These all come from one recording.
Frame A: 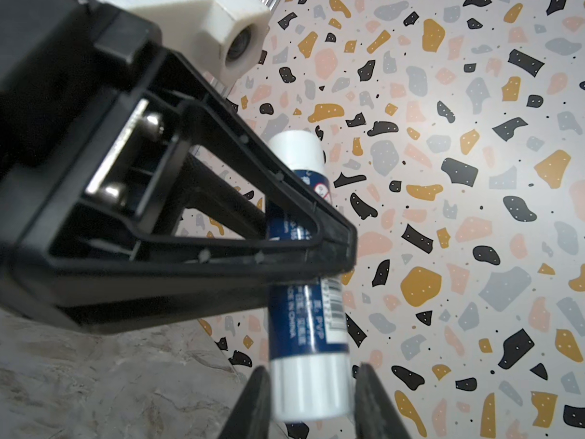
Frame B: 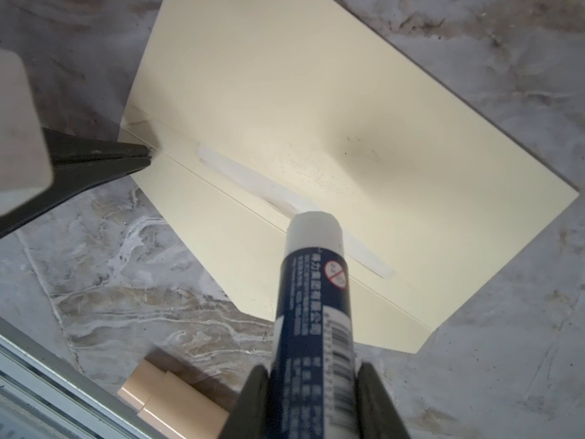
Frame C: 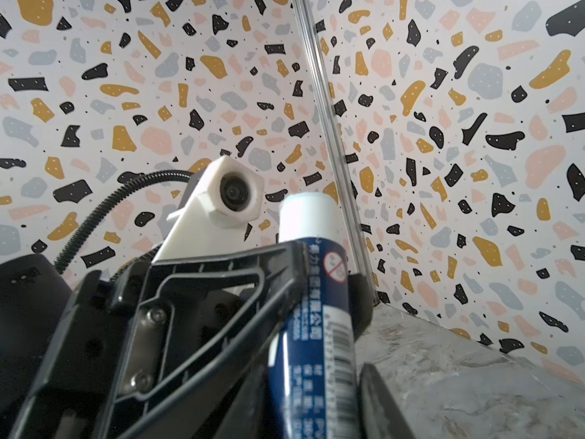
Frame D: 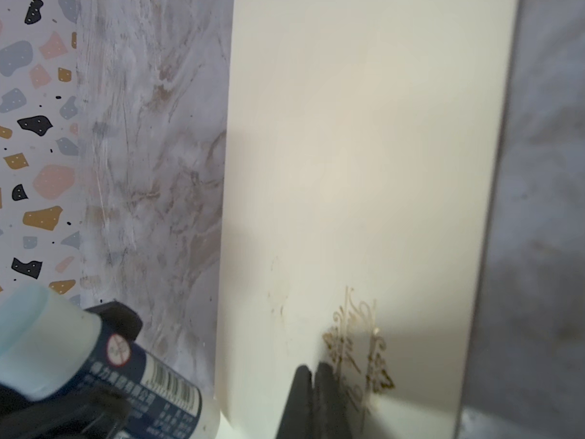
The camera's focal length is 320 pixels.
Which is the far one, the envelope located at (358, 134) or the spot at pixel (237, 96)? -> It would be the spot at pixel (237, 96).
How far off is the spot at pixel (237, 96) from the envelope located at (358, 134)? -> It's about 7.0 cm.
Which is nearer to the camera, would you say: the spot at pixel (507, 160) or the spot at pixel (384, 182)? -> The spot at pixel (507, 160) is in front.
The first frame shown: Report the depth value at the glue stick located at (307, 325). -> That's 9.6 cm.
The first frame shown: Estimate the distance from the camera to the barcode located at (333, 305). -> Close to 10.1 cm.
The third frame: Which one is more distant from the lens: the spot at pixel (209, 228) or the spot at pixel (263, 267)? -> That's the spot at pixel (209, 228).
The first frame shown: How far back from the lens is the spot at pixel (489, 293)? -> Looks like 48.1 cm.
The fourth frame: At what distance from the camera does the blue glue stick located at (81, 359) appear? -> It's roughly 10.1 cm from the lens.
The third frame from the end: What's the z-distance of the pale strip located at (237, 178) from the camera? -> It's about 18.5 cm away.
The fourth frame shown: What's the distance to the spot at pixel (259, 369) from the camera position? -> I'd estimate 13.1 cm.
